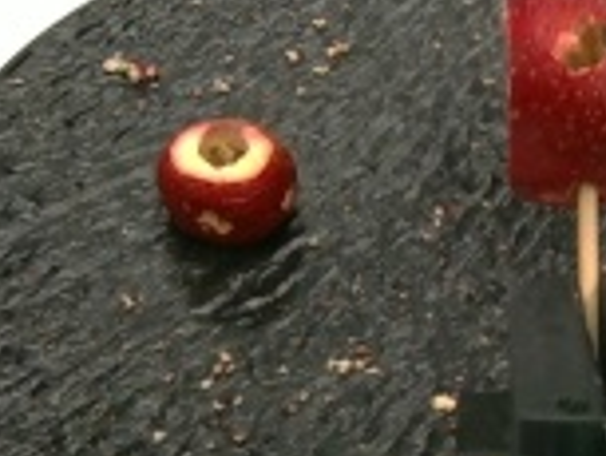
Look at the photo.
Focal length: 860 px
What distance separates the point at 303,101 from the camera (inches)? Return JSON.
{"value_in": 9.3}
Checking: how far is the round black textured plate at 136,398 from the point at 295,263 (inches)? Return JSON.
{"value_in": 1.9}
Based on this photo, what's the distance between the point at 374,271 and the point at 25,275 (inches)? Return JSON.
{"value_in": 2.8}
what's the real distance the point at 13,354 to the point at 303,101
[inches] Return JSON.
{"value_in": 3.9}
In this photo, does the round black textured plate at 136,398 lie less than 10 in from the point the shot was taken from? Return JSON.
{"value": true}
Depth to the point at 25,275, please. [inches] Return JSON.
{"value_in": 7.5}
